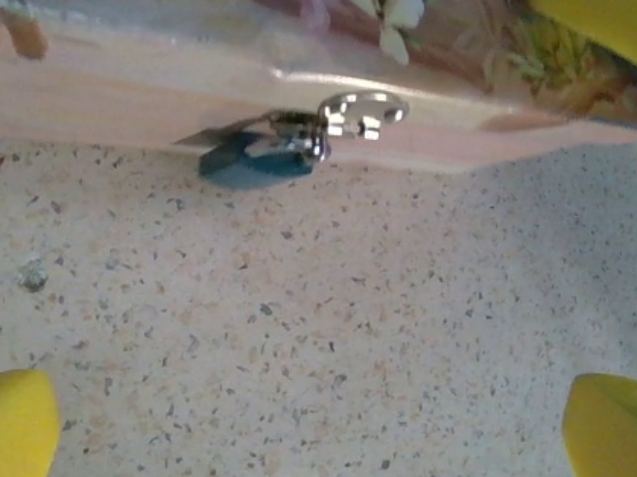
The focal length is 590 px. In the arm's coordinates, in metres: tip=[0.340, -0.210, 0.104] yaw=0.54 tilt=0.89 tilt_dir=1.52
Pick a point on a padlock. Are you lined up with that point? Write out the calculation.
Padlock: at (253, 161)
Going straight down, the gripper lands at: (125, 367)
Gap right in the image ≈ 0.016 m
Gap up in the image ≈ 0.054 m
Image right, in the arm's axes = (cos(yaw), sin(yaw)) = (cos(0.54), sin(0.54)) = (0.858, 0.514)
Image up, in the arm's axes = (-sin(yaw), cos(yaw)) = (-0.514, 0.858)
Move = gap right · image right + gap up · image up = 0.016 · (0.858, 0.514) + 0.054 · (-0.514, 0.858) = (-0.014, 0.055) m
Target = tip + move = (0.340, -0.210) + (-0.014, 0.055) = (0.326, -0.155) m
Distance to move = √((-0.014)² + 0.055²) = 0.057 m
Lined up (within 0.02 m)? 0.057 ≥ 0.02, so no
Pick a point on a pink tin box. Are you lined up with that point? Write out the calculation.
Pink tin box: at (44, 50)
Going straight down, the gripper lands at: (125, 367)
Gap right in the image ≈ -0.041 m
Gap up in the image ≈ 0.057 m
Image right, in the arm's axes = (cos(yaw), sin(yaw)) = (cos(0.54), sin(0.54)) = (0.858, 0.514)
Image up, in the arm's axes = (-sin(yaw), cos(yaw)) = (-0.514, 0.858)
Move = gap right · image right + gap up · image up = -0.041 · (0.858, 0.514) + 0.057 · (-0.514, 0.858) = (-0.064, 0.028) m
Target = tip + move = (0.340, -0.210) + (-0.064, 0.028) = (0.276, -0.182) m
Distance to move = √((-0.064)² + 0.028²) = 0.070 m
Lined up (within 0.02 m)? 0.070 ≥ 0.02, so no
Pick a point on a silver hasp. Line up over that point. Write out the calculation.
Silver hasp: at (354, 116)
Going straight down, the gripper lands at: (125, 367)
Gap right in the image ≈ 0.026 m
Gap up in the image ≈ 0.058 m
Image right, in the arm's axes = (cos(yaw), sin(yaw)) = (cos(0.54), sin(0.54)) = (0.858, 0.514)
Image up, in the arm's axes = (-sin(yaw), cos(yaw)) = (-0.514, 0.858)
Move = gap right · image right + gap up · image up = 0.026 · (0.858, 0.514) + 0.058 · (-0.514, 0.858) = (-0.008, 0.063) m
Target = tip + move = (0.340, -0.210) + (-0.008, 0.063) = (0.332, -0.147) m
Distance to move = √((-0.008)² + 0.063²) = 0.064 m
Lined up before moving (within 0.02 m)? 0.064 ≥ 0.02, so no
